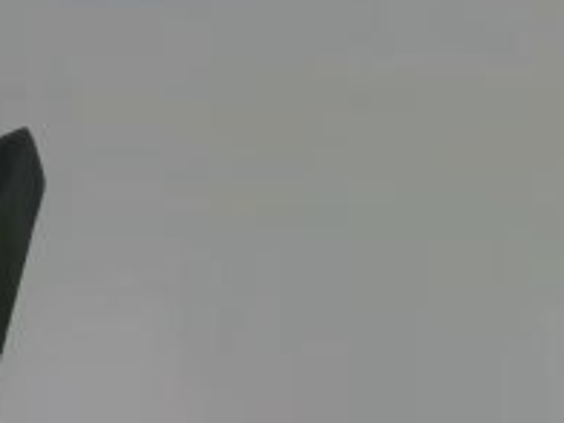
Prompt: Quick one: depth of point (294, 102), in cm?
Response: 37 centimetres

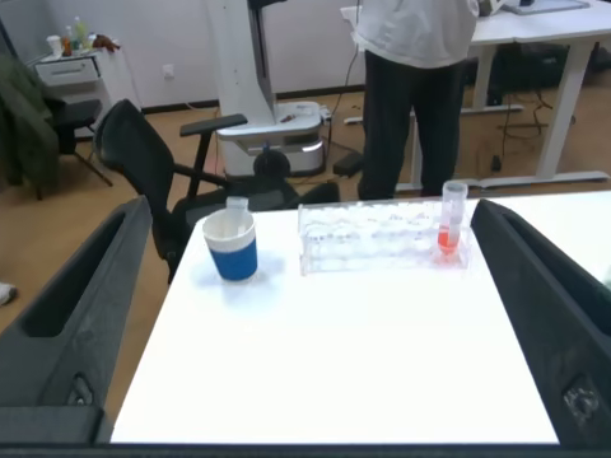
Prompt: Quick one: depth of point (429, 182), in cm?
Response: 154 centimetres

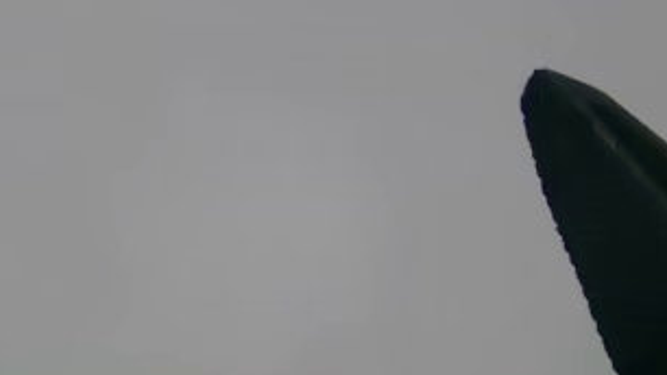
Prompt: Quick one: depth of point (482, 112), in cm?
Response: 35 centimetres

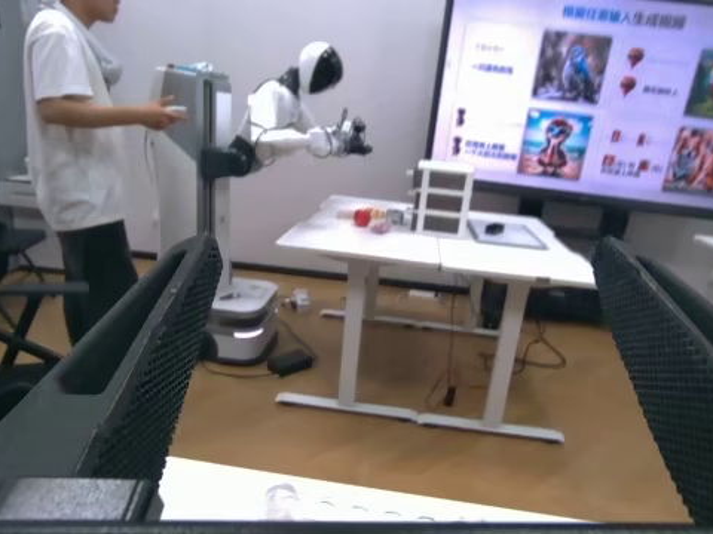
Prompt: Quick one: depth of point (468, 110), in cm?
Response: 277 centimetres

